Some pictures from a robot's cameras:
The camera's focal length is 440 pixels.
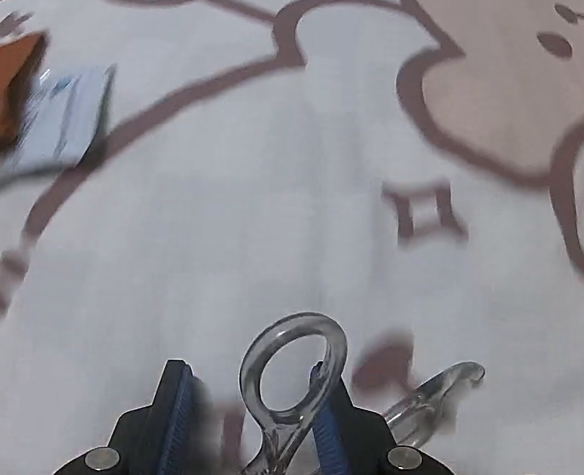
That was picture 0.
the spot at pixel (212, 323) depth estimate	125 mm
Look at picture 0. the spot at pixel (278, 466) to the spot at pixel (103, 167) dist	121 mm
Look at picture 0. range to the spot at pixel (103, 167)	155 mm
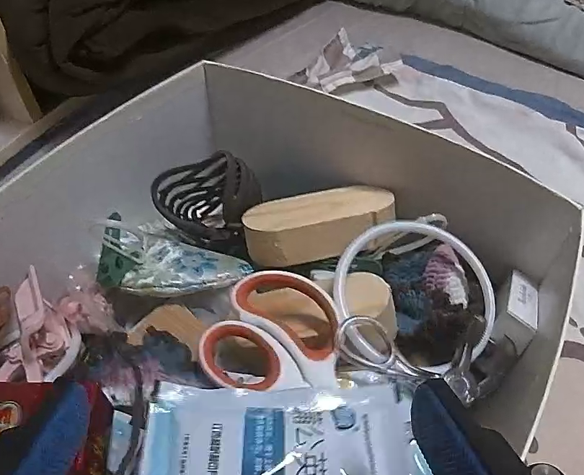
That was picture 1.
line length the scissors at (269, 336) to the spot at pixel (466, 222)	135 mm
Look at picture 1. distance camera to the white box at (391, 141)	249 mm
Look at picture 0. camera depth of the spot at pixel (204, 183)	152 mm
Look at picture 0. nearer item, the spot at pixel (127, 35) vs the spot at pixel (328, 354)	The spot at pixel (328, 354)
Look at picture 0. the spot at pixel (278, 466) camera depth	102 mm
